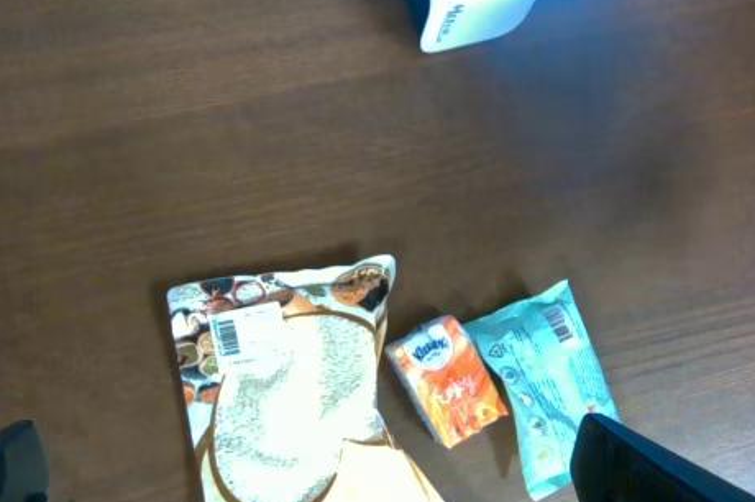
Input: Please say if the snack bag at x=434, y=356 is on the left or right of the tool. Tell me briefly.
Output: Right!
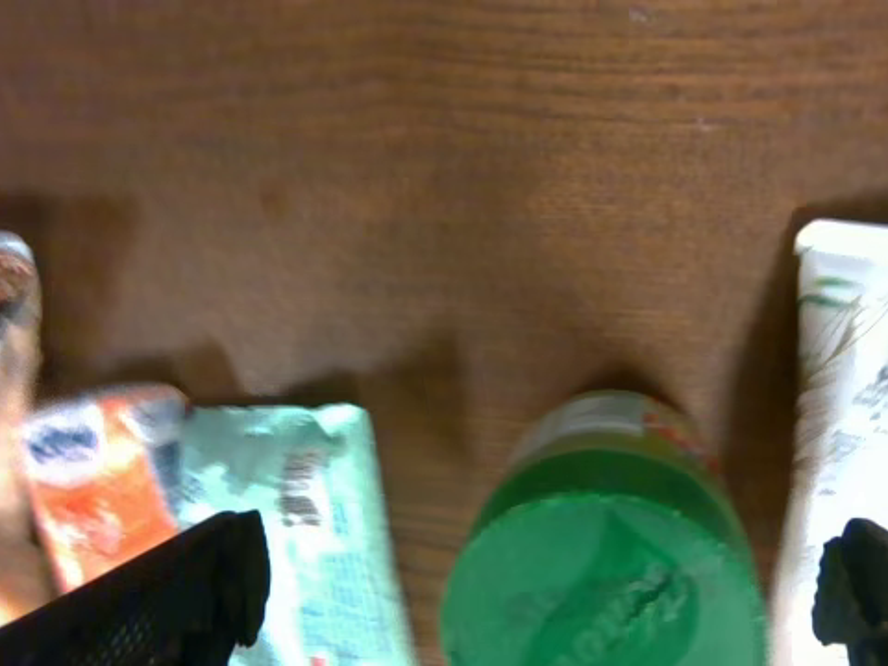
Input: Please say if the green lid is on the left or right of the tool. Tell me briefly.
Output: Right!
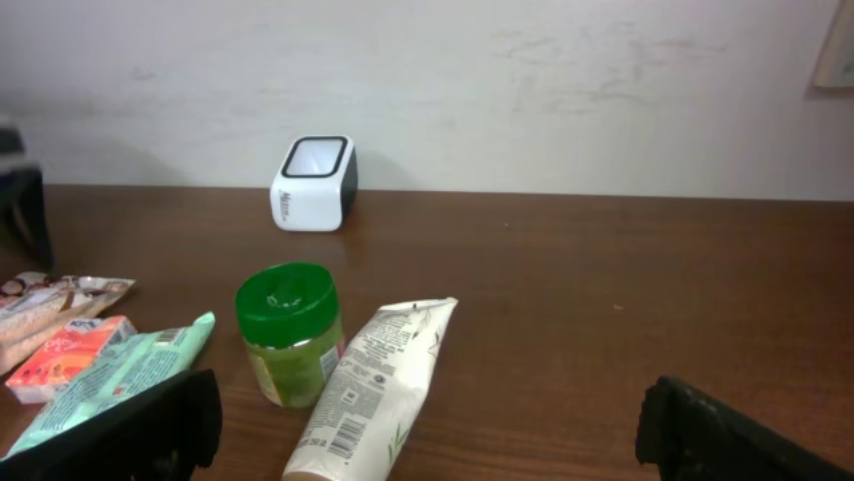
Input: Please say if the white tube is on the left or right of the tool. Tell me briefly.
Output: Left!
